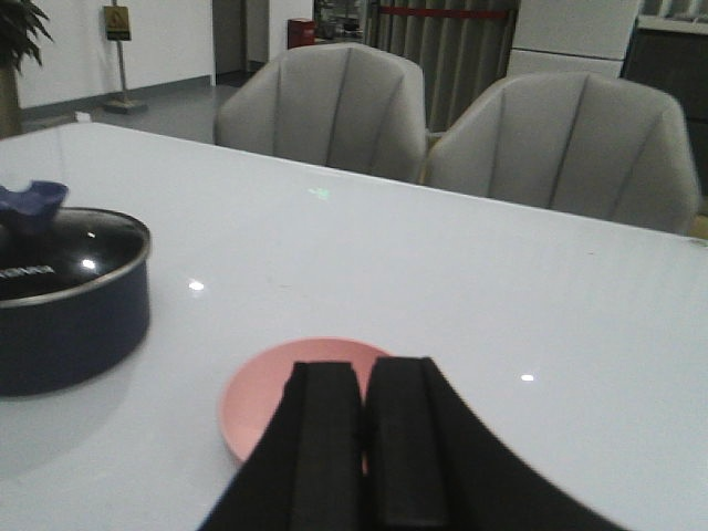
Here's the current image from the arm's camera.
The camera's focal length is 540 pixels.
[INFO] the surface at 435,239 compared to the surface at 685,316, nearer: The surface at 685,316
[INFO] the surface at 585,131 depth beyond the surface at 415,262: 39.6 cm
[INFO] farther from lens, the surface at 79,420 or the surface at 601,266: The surface at 601,266
[INFO] the surface at 439,292 distance from lens: 60.0 cm
